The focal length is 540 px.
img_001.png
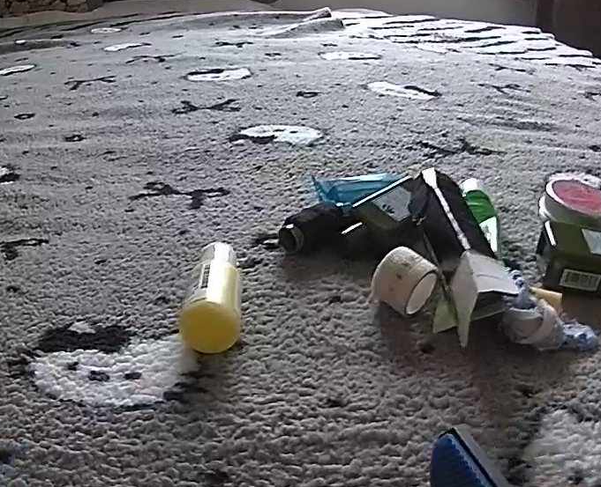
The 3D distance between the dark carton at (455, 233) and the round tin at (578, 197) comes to 18.2 cm.
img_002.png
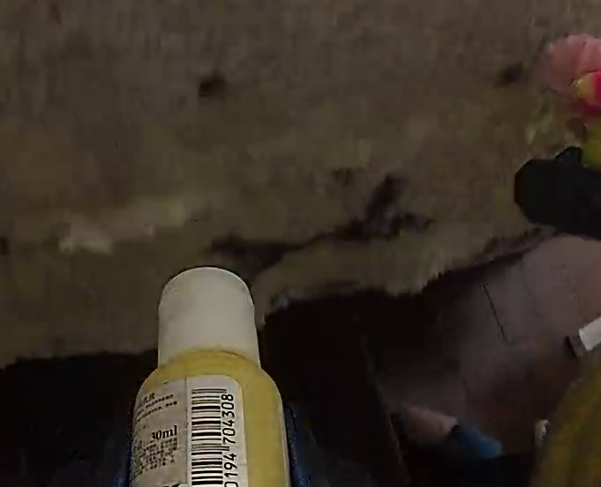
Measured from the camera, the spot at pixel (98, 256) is 14.6 cm away.
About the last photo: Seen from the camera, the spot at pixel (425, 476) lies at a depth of 41.1 cm.
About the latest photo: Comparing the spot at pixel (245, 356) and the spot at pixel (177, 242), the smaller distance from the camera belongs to the spot at pixel (245, 356).
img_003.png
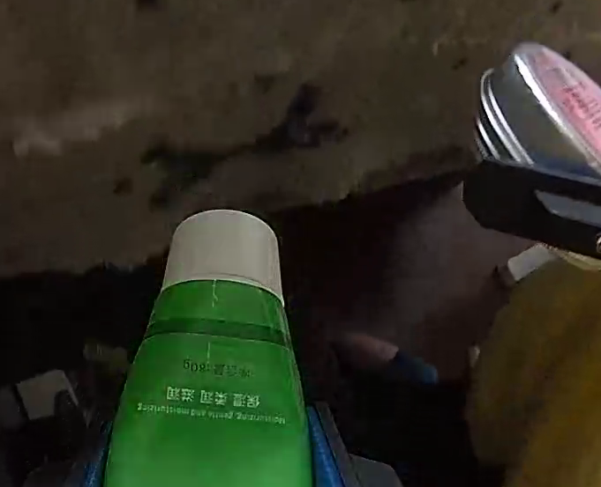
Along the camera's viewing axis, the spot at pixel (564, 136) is 12.0 cm out.
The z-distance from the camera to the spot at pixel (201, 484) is 8.8 cm.
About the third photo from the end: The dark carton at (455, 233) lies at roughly 29.5 cm from the camera.
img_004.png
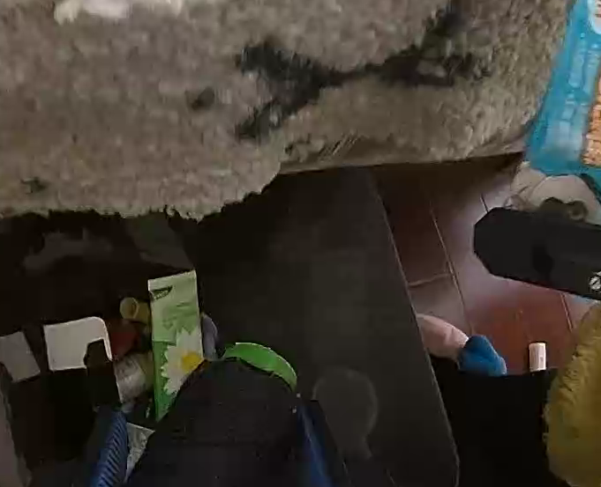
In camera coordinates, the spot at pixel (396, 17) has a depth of 13.8 cm.
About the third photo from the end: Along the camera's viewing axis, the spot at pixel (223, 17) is 10.2 cm out.
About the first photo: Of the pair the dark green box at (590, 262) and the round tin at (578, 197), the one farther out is the round tin.
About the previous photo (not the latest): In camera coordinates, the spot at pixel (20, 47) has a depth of 11.6 cm.
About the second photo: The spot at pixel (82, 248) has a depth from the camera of 13.9 cm.
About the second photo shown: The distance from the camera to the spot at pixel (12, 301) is 14.7 cm.
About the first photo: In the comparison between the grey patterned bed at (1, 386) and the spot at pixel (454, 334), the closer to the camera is the grey patterned bed at (1, 386).
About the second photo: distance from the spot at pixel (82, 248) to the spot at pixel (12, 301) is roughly 3.2 cm
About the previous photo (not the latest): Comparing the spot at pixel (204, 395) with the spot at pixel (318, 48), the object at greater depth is the spot at pixel (318, 48).
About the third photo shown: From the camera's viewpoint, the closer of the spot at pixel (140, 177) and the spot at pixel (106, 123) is the spot at pixel (106, 123).
